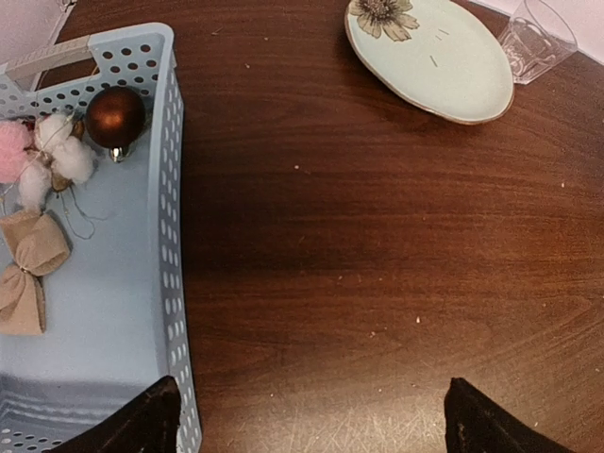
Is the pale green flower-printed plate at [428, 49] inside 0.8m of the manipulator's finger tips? Yes
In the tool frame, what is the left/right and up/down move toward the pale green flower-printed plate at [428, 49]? Right by 0.121m and up by 0.151m
